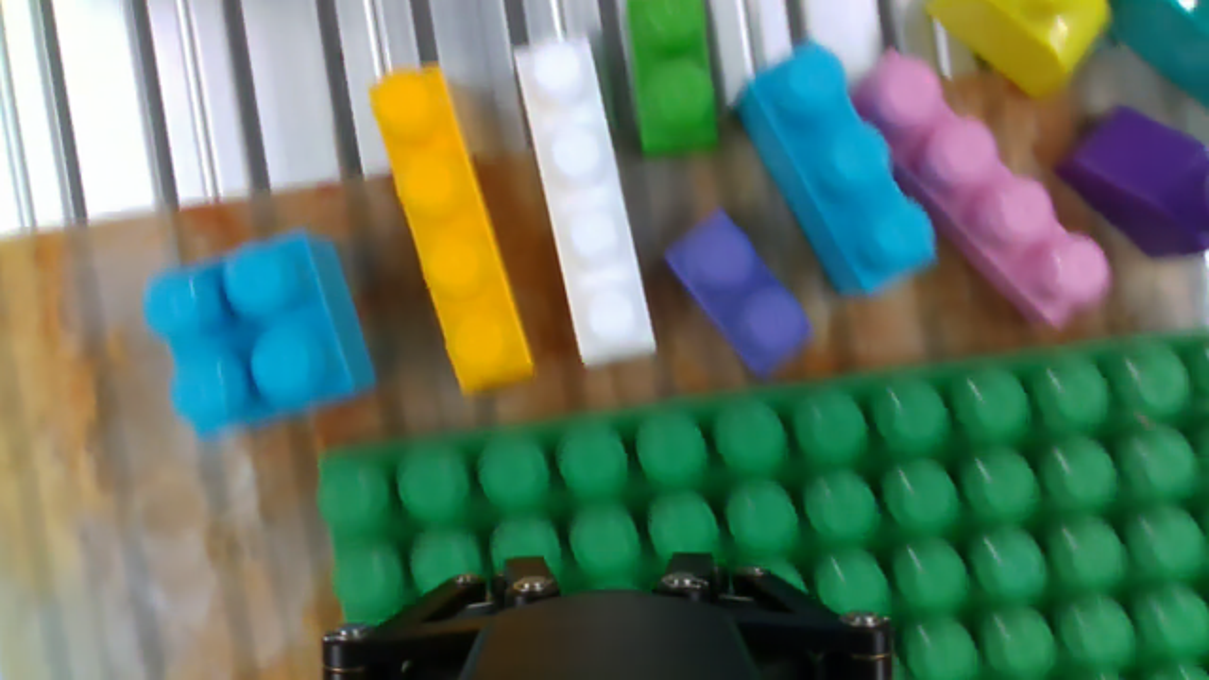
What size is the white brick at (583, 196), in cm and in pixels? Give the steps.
True span ≈ 12.8 cm
Endpoints: (549, 42), (620, 359)
Apparent span = sqrt((620 - 549)^2 + (359 - 42)^2) = 325 px
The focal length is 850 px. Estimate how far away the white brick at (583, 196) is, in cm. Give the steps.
Depth = focal length * true span / apparent span = 850 * 12.8 / 325 = 33.5 cm
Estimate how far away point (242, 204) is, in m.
0.367
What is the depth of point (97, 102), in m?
0.367
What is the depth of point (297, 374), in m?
0.314
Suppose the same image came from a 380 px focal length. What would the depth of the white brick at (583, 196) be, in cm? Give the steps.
Depth = focal length * true span / apparent span = 380 * 12.8 / 325 = 15.0 cm
